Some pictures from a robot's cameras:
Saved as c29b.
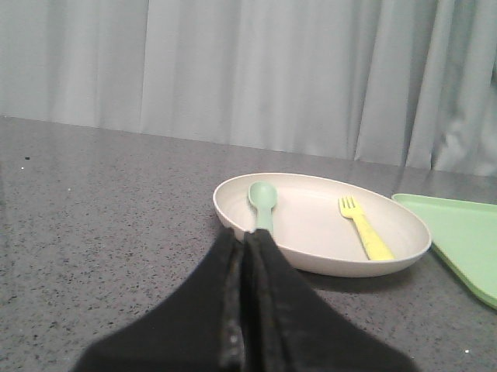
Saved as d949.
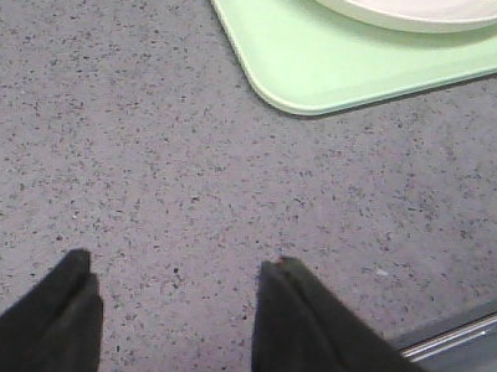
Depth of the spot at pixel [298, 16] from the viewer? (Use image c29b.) Approximately 71.3 cm
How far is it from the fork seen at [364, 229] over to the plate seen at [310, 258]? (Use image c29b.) Approximately 12.7 cm
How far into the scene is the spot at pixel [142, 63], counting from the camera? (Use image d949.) Approximately 35.9 cm
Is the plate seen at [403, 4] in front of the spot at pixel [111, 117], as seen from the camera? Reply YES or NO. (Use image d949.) NO
